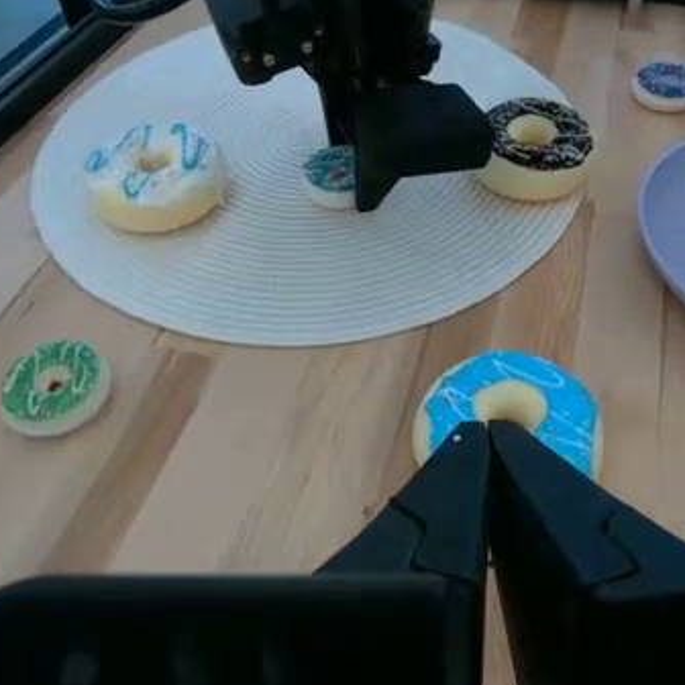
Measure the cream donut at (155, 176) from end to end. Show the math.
Actual size ≈ 7.8 cm
Endpoints: (87, 182), (225, 174)
Size in pixels = √((225 - 87)² + (182 - 174)²) = 138 px
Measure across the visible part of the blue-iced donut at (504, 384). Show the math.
Actual size ≈ 7.6 cm
Endpoints: (422, 402), (599, 418)
Size in pixels = √((599 - 422)² + (418 - 402)²) = 178 px
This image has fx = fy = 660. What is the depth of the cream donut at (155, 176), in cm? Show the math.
Distance from the camera = focal length · actual size / size in pixels = 660 · 7.8 / 138 = 37.3 cm
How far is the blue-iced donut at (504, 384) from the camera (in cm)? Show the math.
Distance from the camera = focal length · actual size / size in pixels = 660 · 7.6 / 178 = 28.2 cm
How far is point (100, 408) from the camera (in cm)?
31.5
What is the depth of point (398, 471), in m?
0.297
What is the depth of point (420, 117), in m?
0.304
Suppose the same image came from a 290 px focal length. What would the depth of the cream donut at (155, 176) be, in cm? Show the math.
Distance from the camera = focal length · actual size / size in pixels = 290 · 7.8 / 138 = 16.4 cm
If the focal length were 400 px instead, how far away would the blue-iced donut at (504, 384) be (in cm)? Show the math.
Distance from the camera = focal length · actual size / size in pixels = 400 · 7.6 / 178 = 17.1 cm
